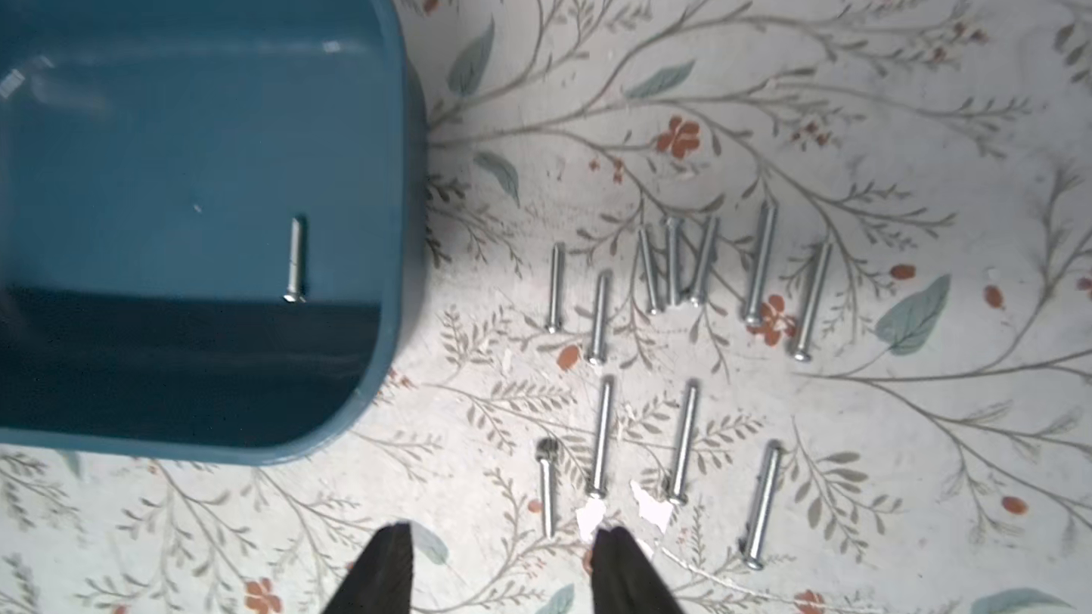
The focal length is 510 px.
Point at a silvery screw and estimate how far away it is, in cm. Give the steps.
Pixel: (823, 255)
Endpoints: (800, 360), (823, 242)
Size in pixels = sqrt((823 - 800)^2 + (360 - 242)^2) = 120 px
Real size: about 4.3 cm
Distance from the camera = focal length * real size / size in pixels = 510 * 4.3 / 120 = 18.3 cm
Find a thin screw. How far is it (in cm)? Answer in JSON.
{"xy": [752, 544], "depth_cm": 19.6}
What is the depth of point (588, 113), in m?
0.210
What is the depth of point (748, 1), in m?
0.200
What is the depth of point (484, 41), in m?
0.217
